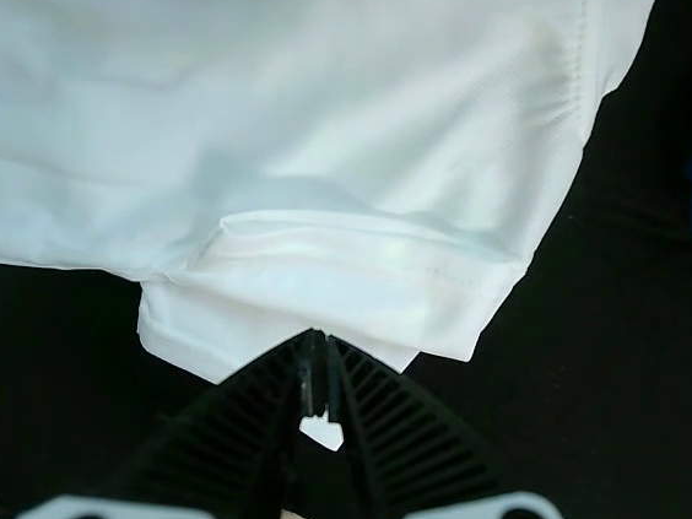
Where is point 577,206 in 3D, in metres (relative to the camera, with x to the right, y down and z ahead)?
(0.092, -0.021, 0.217)

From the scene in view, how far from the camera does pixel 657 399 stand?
245 mm

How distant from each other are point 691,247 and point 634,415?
0.266 ft

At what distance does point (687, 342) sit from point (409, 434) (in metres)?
0.19

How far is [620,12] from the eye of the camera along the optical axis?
0.19 meters

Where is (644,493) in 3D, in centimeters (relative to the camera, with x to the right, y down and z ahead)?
(14.4, 11.3, 26.2)

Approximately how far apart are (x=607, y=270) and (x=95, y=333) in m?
0.22

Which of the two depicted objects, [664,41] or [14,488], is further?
[14,488]

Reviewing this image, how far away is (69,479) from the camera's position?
0.27 meters

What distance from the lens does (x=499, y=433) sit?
0.834 feet

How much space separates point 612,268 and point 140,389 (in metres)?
0.21

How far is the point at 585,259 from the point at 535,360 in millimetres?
49

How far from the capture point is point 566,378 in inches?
9.58

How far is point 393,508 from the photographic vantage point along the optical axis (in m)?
0.08

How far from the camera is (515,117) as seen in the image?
197 millimetres

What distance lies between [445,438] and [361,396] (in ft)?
0.07

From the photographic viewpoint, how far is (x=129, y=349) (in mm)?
248

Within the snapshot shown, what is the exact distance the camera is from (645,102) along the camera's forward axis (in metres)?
0.20

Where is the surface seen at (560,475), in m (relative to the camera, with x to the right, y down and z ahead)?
(0.102, 0.103, 0.260)

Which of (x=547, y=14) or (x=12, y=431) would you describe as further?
(x=12, y=431)
